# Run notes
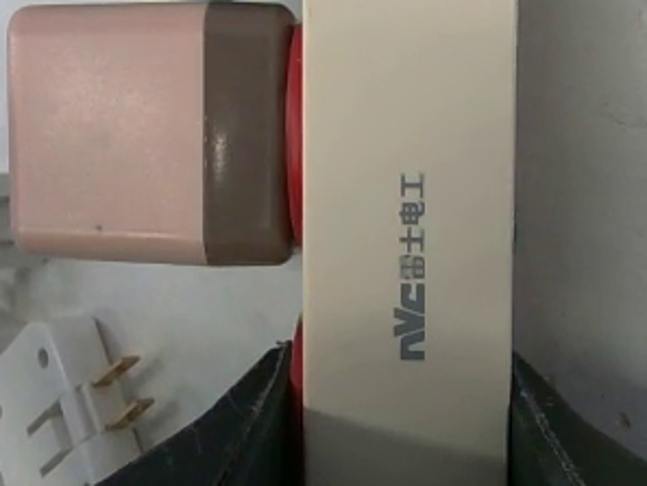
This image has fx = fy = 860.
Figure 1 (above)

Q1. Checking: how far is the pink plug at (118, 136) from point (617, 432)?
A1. Best guess: 0.092m.

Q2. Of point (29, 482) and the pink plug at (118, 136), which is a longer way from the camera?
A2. The more distant is point (29, 482).

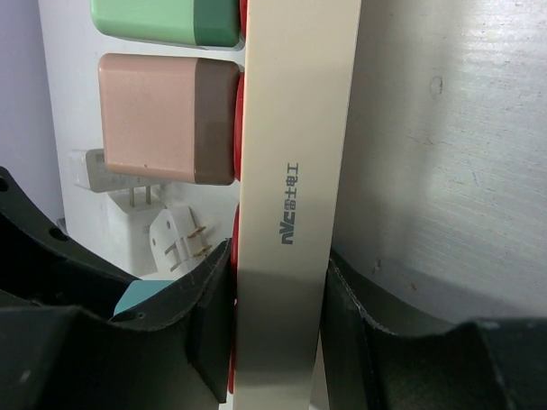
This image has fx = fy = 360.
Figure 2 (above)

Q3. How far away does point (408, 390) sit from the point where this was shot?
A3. 0.051m, roughly.

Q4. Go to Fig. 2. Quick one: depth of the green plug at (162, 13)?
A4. Maybe 0.101m.

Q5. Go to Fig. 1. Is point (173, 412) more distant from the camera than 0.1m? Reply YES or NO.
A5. YES

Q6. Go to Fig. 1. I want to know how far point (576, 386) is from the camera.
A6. Somewhere near 0.144m.

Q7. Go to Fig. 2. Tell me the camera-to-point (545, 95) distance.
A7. That's 0.084m.

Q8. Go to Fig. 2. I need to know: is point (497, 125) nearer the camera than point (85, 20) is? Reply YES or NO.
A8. YES

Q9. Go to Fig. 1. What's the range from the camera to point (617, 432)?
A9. Looks like 0.139m.

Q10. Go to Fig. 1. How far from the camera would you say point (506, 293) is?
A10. It's 0.109m away.

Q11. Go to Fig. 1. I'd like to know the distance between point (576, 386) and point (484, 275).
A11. Best guess: 0.047m.

